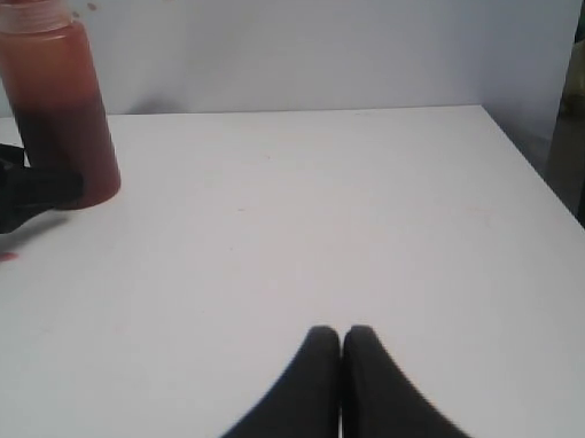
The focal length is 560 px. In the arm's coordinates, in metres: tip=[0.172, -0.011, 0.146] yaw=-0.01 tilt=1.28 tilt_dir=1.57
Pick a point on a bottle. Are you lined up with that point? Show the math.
Bottle: pixel (40, 48)
Going straight down, the gripper lands: below the picture
Offset right in the picture ≈ -0.220 m
Offset up in the picture ≈ 0.354 m
Picture right, in the arm's axes = (cos(yaw), sin(yaw)) = (cos(-0.01), sin(-0.01)) = (1.000, -0.010)
Picture up, in the arm's axes = (-sin(yaw), cos(yaw)) = (0.010, 1.000)
Move = offset right × picture right + offset up × picture up = -0.220 × (1.000, -0.010) + 0.354 × (0.010, 1.000) = (-0.216, 0.356) m
New position = tip + move = (0.172, -0.011) + (-0.216, 0.356) = (-0.044, 0.345) m
Distance to move = √((-0.216)² + 0.356²) = 0.416 m
Lined up (within 0.02 m)? 0.416 ≥ 0.02, so no
